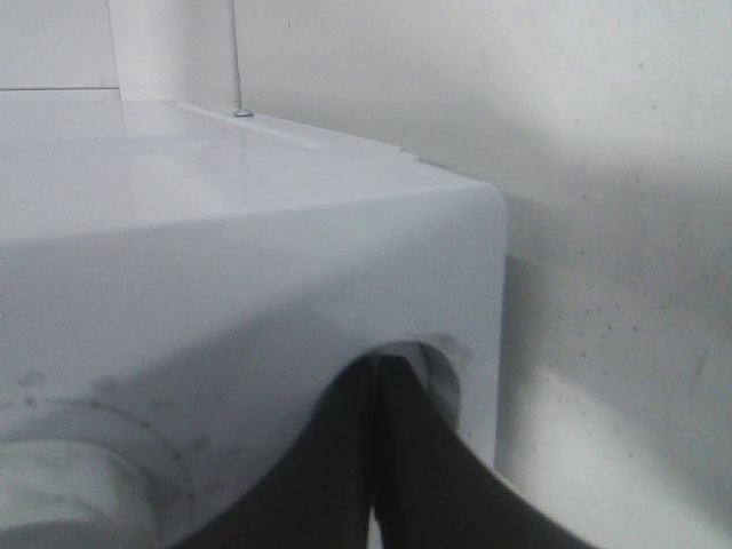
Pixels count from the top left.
In terms of distance to the camera, between the spot at pixel [77, 245] and the spot at pixel [372, 32] the larger belongs to the spot at pixel [372, 32].
In camera coordinates, the white panel at [230, 263] has a depth of 9.0cm.
Of the spot at pixel [622, 170] and the spot at pixel [293, 504], the one farther from the camera is the spot at pixel [622, 170].
Between the spot at pixel [124, 238] and the spot at pixel [580, 125], the one that comes first in depth is the spot at pixel [124, 238].
The z-distance from the camera to the spot at pixel [128, 93] is 79.8cm.
